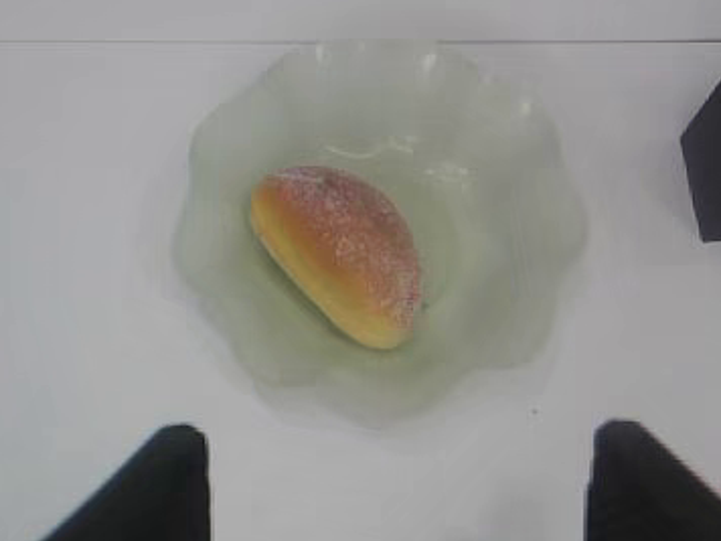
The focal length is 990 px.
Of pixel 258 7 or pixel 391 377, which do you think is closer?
pixel 391 377

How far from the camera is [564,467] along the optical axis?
53.8 cm

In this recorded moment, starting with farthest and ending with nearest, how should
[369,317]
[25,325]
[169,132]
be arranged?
[169,132] > [25,325] > [369,317]

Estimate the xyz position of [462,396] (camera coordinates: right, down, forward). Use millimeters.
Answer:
(56, 69, 551)

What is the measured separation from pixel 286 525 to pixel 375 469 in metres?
0.055

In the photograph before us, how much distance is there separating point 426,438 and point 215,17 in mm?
299

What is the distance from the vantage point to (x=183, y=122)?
1.990 feet

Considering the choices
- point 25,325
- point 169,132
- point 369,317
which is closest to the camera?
point 369,317

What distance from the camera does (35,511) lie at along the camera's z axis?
1.716 ft

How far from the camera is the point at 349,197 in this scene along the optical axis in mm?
520

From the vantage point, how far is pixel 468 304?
1.843ft

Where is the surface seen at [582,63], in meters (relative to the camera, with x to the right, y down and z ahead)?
(0.142, -0.132, 0.631)

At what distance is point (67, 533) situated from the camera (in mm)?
93

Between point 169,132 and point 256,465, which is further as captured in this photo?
point 169,132

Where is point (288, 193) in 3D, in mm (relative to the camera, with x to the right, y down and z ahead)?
(-38, -41, 527)

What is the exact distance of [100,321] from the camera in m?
0.560

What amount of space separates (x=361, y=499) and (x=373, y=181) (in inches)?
7.21

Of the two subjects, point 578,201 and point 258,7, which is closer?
point 578,201

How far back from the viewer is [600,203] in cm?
59.6

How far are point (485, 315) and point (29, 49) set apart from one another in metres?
0.327

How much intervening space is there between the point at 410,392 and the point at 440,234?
9.8 cm

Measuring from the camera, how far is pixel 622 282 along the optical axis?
578 mm

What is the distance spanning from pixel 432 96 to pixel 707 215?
17.6cm
